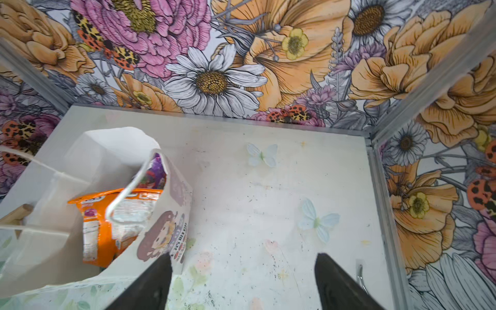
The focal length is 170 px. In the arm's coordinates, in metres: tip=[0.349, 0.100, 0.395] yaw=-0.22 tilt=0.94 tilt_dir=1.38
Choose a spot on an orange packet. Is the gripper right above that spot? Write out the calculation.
Orange packet: at (107, 238)
Going straight down, the gripper lands at: (246, 260)
Error right in the image ≈ -0.200 m
Error up in the image ≈ 0.029 m
Image right, in the arm's axes = (cos(yaw), sin(yaw)) = (cos(-0.22), sin(-0.22)) = (0.976, -0.218)
Image up, in the arm's axes = (-sin(yaw), cos(yaw)) = (0.218, 0.976)
Move = error right × image right + error up × image up = -0.200 × (0.976, -0.218) + 0.029 × (0.218, 0.976) = (-0.189, 0.072) m
Target = tip + move = (0.349, 0.100) + (-0.189, 0.072) = (0.160, 0.172) m
Distance to move = √((-0.189)² + 0.072²) = 0.202 m
Lined up (within 0.02 m)? 0.202 ≥ 0.02, so no
